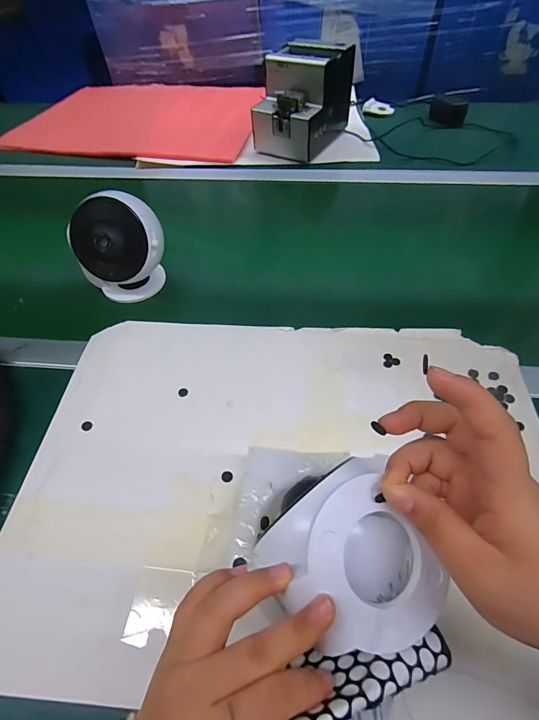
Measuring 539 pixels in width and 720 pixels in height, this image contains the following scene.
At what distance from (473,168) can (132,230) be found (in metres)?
0.65

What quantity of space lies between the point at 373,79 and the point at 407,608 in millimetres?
1152

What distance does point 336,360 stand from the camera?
417 mm

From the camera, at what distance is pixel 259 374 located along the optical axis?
40.7cm

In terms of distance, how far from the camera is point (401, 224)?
45.72 inches

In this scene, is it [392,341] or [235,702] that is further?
[392,341]

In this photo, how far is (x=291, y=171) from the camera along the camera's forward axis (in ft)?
2.41

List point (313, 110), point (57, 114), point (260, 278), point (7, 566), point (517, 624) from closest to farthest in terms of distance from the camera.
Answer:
point (517, 624) → point (7, 566) → point (313, 110) → point (57, 114) → point (260, 278)

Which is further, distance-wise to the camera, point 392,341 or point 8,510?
point 392,341

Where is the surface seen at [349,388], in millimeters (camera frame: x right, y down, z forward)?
(87, 31, 403)

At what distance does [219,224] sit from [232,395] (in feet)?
2.96

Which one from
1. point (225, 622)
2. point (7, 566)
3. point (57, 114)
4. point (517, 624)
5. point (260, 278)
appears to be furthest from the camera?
point (260, 278)

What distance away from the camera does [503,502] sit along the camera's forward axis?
15.7 centimetres

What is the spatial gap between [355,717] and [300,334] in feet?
1.07

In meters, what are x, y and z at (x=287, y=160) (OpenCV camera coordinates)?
(0.036, -0.397, 0.733)

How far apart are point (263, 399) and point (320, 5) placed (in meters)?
1.00

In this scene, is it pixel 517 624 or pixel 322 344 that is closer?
pixel 517 624

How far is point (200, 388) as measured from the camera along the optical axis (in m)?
0.41

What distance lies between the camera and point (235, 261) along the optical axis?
1.20 m

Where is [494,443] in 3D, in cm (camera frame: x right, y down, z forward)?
(9.7, 3.6, 15.8)

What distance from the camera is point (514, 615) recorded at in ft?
0.51

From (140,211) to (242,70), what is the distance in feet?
2.66

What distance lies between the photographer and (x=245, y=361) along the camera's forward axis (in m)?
0.41
